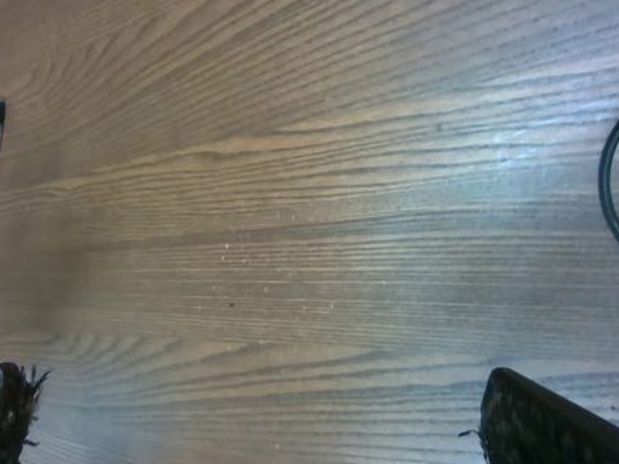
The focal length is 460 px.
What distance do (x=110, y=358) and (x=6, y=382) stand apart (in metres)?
0.395

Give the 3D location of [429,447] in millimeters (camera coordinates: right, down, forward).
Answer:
(78, 141, 311)

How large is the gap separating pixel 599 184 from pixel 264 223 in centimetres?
21.0

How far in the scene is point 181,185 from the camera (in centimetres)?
38.0

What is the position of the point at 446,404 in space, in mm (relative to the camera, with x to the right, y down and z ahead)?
(86, 110, 304)

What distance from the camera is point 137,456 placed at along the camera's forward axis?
0.431m

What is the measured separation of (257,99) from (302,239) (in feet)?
0.365

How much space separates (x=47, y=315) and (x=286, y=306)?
302mm

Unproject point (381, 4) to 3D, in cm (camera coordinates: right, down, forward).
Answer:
(4.6, -14.7, 29.8)

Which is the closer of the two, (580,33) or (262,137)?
(580,33)

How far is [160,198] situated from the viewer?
0.392 m

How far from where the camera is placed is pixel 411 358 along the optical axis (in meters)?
0.310

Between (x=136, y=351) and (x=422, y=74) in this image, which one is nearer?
(x=422, y=74)

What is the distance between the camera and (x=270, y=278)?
351 millimetres

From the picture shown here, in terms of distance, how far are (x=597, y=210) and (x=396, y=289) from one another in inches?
4.70

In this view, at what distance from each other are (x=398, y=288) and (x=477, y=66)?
5.67 inches

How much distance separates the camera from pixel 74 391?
0.465m

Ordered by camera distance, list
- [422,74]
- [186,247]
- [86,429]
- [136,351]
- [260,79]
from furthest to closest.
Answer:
1. [86,429]
2. [136,351]
3. [186,247]
4. [260,79]
5. [422,74]

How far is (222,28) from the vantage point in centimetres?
35.0

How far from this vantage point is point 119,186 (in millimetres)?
412

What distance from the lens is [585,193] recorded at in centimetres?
26.2

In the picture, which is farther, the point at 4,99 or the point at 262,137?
the point at 4,99

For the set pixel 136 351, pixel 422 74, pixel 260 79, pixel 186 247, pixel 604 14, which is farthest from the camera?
pixel 136 351
